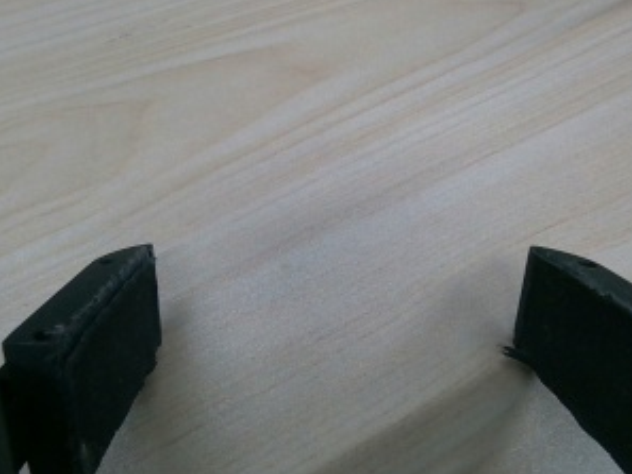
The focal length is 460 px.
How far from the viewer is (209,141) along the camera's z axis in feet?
0.45

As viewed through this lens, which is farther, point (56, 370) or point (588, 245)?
point (588, 245)

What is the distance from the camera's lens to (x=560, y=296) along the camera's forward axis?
0.08 metres

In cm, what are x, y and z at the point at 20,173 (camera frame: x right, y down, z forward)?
(-8.6, -1.9, 13.1)

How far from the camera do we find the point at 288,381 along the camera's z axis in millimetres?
107

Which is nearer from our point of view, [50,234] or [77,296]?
[77,296]

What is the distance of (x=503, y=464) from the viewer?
100 millimetres

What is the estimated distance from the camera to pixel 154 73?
149 millimetres

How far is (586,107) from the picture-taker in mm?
147

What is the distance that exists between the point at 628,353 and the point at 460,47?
0.390ft

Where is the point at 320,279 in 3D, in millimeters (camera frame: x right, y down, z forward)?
(1, 11, 119)

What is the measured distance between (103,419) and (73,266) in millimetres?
61

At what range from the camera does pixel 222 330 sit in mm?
112

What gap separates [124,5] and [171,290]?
11.3 cm

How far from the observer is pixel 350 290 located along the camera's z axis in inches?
4.62

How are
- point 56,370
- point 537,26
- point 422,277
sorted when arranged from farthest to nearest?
point 537,26, point 422,277, point 56,370

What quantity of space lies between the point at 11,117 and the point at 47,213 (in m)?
0.04

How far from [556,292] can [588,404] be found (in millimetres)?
19

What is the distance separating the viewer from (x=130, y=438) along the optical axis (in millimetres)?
100

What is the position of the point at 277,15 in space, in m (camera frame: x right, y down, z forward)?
(-0.014, -0.078, 0.162)

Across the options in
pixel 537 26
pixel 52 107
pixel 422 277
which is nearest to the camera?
pixel 422 277

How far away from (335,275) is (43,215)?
0.08m
